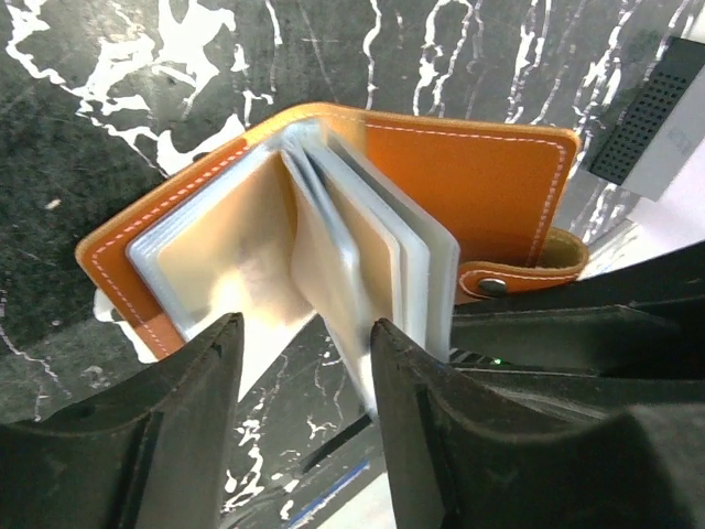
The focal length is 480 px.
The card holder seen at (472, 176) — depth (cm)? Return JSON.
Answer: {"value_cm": 14.8}
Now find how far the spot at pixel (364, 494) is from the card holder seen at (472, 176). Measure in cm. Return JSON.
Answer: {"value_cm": 41.2}
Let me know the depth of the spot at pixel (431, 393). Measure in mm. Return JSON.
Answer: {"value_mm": 86}
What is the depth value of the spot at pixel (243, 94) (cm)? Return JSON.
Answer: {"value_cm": 13.3}
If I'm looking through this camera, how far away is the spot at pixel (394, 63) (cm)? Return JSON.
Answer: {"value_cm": 16.8}
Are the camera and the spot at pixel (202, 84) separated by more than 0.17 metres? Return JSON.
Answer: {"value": false}
